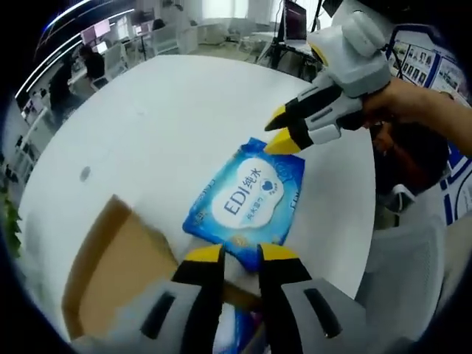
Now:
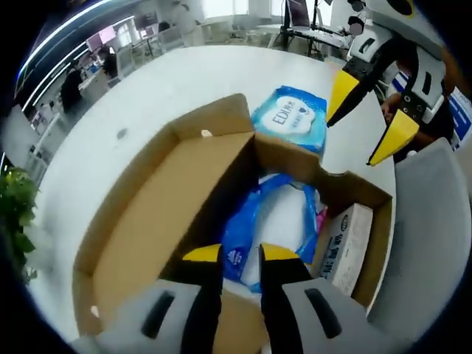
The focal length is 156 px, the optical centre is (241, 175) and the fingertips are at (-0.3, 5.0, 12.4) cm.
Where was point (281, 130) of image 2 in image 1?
[231, 225]
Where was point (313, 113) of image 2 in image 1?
[281, 188]
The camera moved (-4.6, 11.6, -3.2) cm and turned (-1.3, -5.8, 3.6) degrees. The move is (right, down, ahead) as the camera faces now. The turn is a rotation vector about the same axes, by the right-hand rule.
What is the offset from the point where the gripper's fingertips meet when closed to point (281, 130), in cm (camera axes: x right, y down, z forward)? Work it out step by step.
In image 1: (231, 225)
Lens distortion: small
Corrected for the turn = (231, 225) rotated by (1.3, 5.8, -3.6) degrees = (250, 221)
Disparity in y = 221 - 130 = 91 px
Pixels from centre = 221 - 175 = 46 px
Depth = (focal length × move down - pixels from centre × move ahead) / disparity = (156 × 11.6 - 46 × (-3.2)) / 91 = (1809.6 - (-147.2)) / 91 = 1956.8 / 91 = 21.5 cm
Right of the camera ≈ 5.8 cm
Down from the camera ≈ -6.5 cm
Offset = (right, down, depth) - fingertips = (5.8, -6.5, 21.5) - (-0.3, 5.0, 12.4) = (6.1, -11.5, 9.1) cm
Between the fingers? no
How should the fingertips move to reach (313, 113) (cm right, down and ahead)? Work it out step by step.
In image 1: (281, 188)
Lens distortion: too large to triangulate
Depth ≈ 23.1 cm
Right of the camera ≈ 12.2 cm
Down from the camera ≈ -10.6 cm
Offset = (right, down, depth) - fingertips = (12.2, -10.6, 23.1) - (-0.3, 5.0, 12.4) = (12.5, -15.6, 10.7) cm
Between the fingers? no
